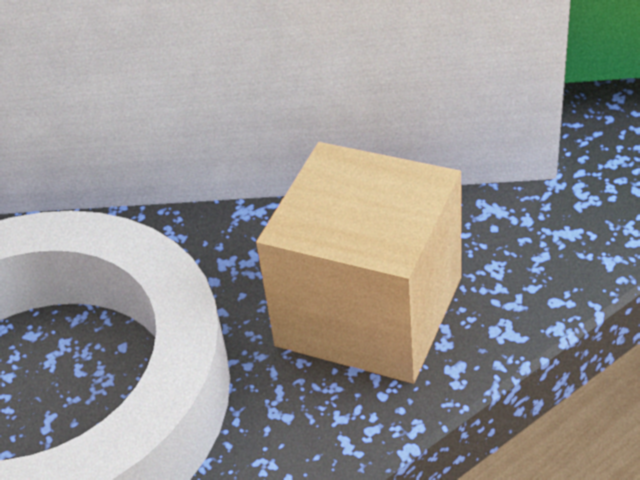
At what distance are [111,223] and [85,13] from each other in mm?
64

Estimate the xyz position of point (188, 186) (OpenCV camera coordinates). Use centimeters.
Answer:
(-4.4, -1.8, 39.4)

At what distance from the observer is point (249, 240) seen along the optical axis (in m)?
0.383

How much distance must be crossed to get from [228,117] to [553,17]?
106 mm

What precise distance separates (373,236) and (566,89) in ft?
0.467

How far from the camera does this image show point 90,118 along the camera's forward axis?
0.374 meters

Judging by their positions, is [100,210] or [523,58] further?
[100,210]

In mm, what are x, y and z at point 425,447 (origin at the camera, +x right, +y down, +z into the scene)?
(29, 57, 322)

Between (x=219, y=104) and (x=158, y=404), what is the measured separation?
0.350 feet

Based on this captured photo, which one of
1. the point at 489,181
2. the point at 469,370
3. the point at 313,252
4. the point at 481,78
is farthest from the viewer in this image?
the point at 489,181

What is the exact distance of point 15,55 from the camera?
0.356m

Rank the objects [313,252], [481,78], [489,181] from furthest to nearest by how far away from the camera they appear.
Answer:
[489,181], [481,78], [313,252]

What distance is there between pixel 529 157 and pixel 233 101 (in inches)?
3.91

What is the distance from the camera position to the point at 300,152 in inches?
15.10

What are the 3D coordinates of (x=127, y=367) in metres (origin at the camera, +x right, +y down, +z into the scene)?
(-0.058, 0.038, 0.349)

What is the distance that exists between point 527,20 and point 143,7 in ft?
0.374

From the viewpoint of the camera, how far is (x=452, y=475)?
341 mm

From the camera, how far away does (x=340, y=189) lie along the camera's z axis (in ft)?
1.087

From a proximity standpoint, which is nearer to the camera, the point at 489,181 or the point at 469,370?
the point at 469,370

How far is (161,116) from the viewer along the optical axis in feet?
1.224

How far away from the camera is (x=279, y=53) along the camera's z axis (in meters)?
0.356

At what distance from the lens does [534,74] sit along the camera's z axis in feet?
1.185

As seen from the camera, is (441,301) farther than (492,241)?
No
